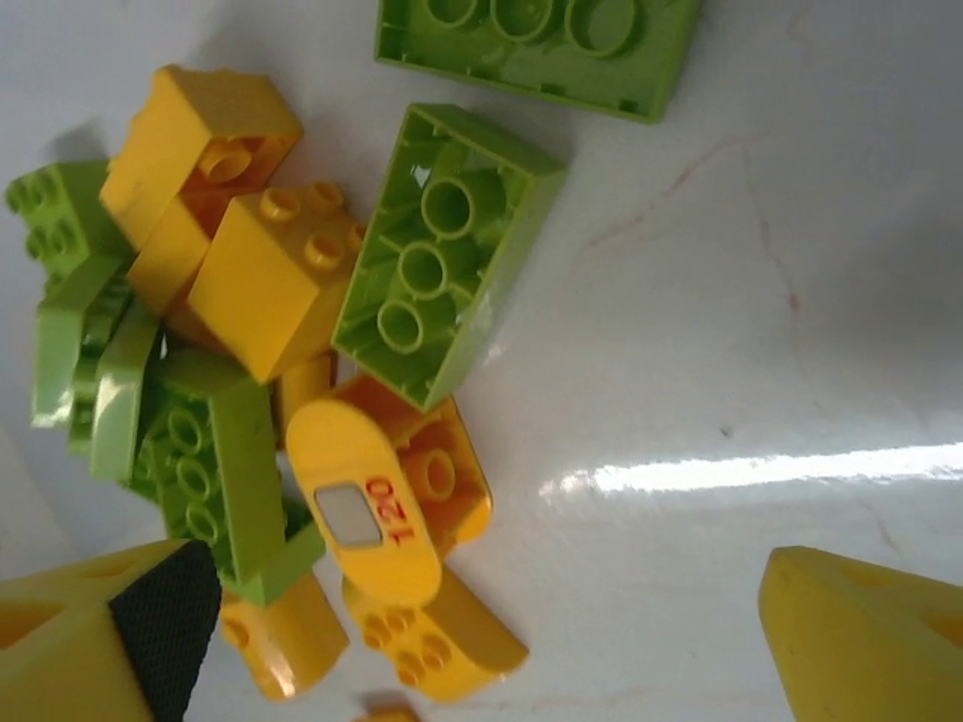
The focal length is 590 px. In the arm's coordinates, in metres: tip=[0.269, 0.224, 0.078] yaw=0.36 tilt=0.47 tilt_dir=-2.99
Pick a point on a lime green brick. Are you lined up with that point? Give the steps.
Lime green brick: pixel (208, 442)
Where the gripper would land: (604, 410)
Offset right in the image ≈ -0.098 m
Offset up in the image ≈ -0.014 m
Image right, in the arm's axes = (cos(yaw), sin(yaw)) = (cos(0.36), sin(0.36)) = (0.936, 0.352)
Image up, in the arm's axes = (-sin(yaw), cos(yaw)) = (-0.352, 0.936)
Move = offset right × image right + offset up × image up = -0.098 × (0.936, 0.352) + (-0.014) × (-0.352, 0.936) = (-0.087, -0.048) m
Goal = tip + move = (0.269, 0.224) + (-0.087, -0.048) = (0.182, 0.176) m
Distance to move = √((-0.087)² + (-0.048)²) = 0.099 m
Lined up (within 0.02 m)? 0.099 ≥ 0.02, so no
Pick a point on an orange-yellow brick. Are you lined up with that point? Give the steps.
Orange-yellow brick: pixel (268, 289)
Where the gripper would land: (604, 410)
Offset right in the image ≈ -0.076 m
Offset up in the image ≈ 0.030 m
Image right, in the arm's axes = (cos(yaw), sin(yaw)) = (cos(0.36), sin(0.36)) = (0.936, 0.352)
Image up, in the arm's axes = (-sin(yaw), cos(yaw)) = (-0.352, 0.936)
Move = offset right × image right + offset up × image up = -0.076 × (0.936, 0.352) + 0.030 × (-0.352, 0.936) = (-0.082, 0.001) m
Goal = tip + move = (0.269, 0.224) + (-0.082, 0.001) = (0.187, 0.225) m
Distance to move = √((-0.082)² + 0.001²) = 0.082 m
Lined up (within 0.02 m)? 0.082 ≥ 0.02, so no
